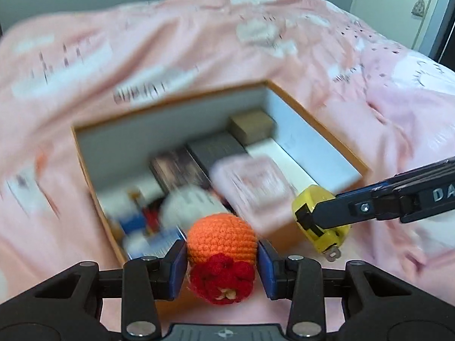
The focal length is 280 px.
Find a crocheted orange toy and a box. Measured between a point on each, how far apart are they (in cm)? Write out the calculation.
Crocheted orange toy: pixel (220, 241), depth ≈ 13.7 cm
Box: pixel (117, 147), depth ≈ 35.5 cm
Offset in the image plane ≈ 15.7 cm
Depth offset = 35.5 − 13.7 = 21.8 cm
Distance = √(offset in the image plane² + depth offset²) = √(15.7² + 21.8²) = 26.9 cm
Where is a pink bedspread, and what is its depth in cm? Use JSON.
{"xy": [8, 216], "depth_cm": 29.3}
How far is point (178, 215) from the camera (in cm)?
29.7
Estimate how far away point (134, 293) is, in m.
0.077
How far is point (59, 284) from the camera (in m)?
0.078
